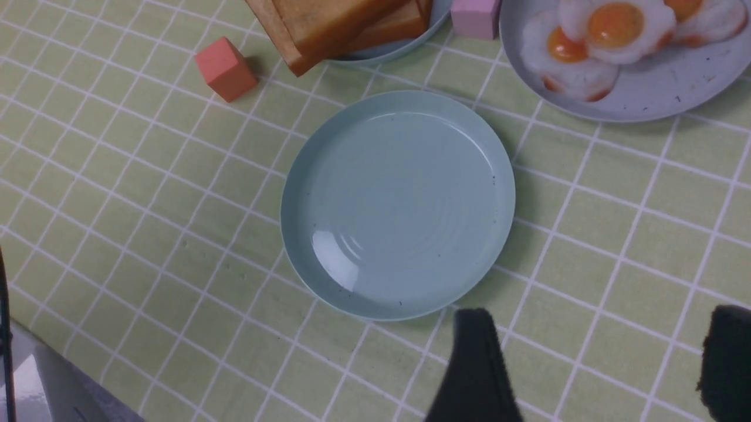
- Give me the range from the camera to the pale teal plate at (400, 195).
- 42.6 centimetres
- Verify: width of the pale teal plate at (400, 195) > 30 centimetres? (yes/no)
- No
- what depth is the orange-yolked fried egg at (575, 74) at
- 41.1 centimetres
